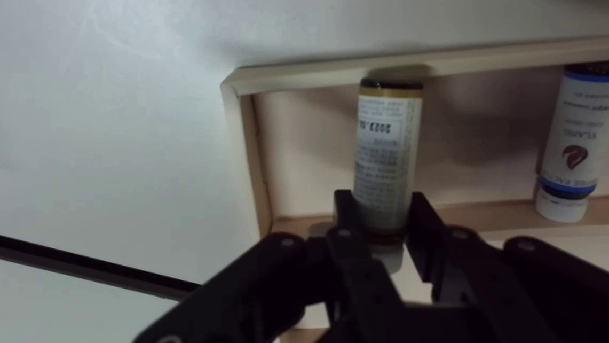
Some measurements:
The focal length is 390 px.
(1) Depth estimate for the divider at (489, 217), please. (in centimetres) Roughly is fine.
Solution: 20 centimetres
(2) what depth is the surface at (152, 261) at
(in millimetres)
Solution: 243 millimetres
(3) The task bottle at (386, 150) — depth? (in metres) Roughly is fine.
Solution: 0.15 metres
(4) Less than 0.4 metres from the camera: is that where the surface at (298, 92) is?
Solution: Yes
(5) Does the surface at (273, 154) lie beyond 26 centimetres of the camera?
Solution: No
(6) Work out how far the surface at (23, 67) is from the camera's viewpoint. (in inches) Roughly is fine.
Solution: 7 inches
